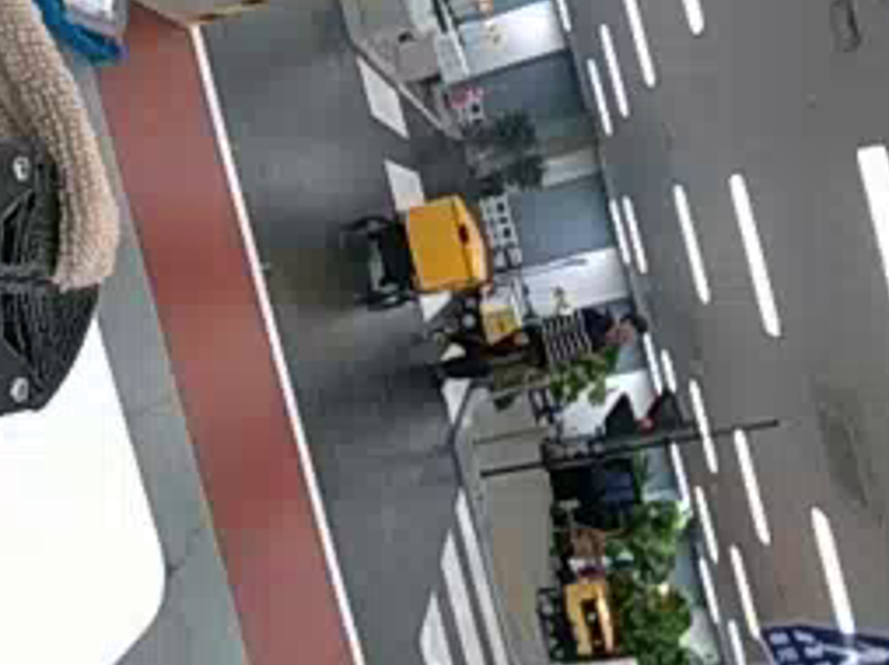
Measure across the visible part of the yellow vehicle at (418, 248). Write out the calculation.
True span ~ 50.8 cm
Endpoints: (410, 212), (428, 291)
Span in pixels = sqrt((428 - 410)**2 + (291 - 212)**2) = 81 px
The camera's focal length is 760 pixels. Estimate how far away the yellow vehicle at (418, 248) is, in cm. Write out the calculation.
Distance from the camera = focal length * true span / span in pixels = 760 * 50.8 / 81 = 476.6 cm
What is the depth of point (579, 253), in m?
14.87
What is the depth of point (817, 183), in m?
4.38
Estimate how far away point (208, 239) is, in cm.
278.5
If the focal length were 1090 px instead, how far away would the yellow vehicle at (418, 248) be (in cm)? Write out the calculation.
Distance from the camera = focal length * true span / span in pixels = 1090 * 50.8 / 81 = 683.6 cm
